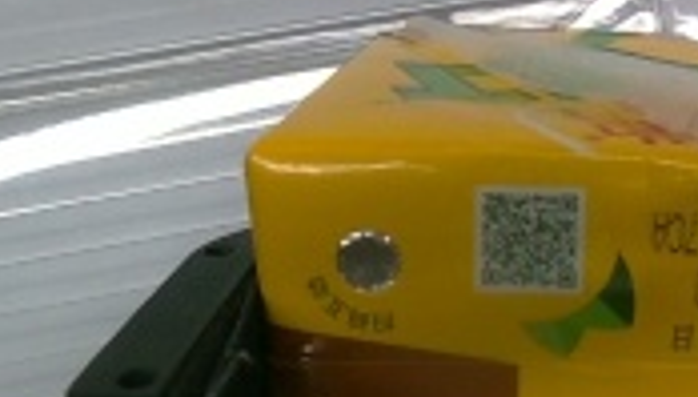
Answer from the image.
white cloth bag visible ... nope
